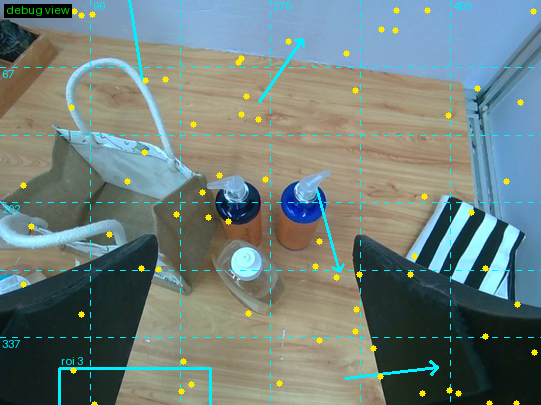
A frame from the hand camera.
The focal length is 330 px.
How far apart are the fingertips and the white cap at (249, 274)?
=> Approximately 17.9 cm.
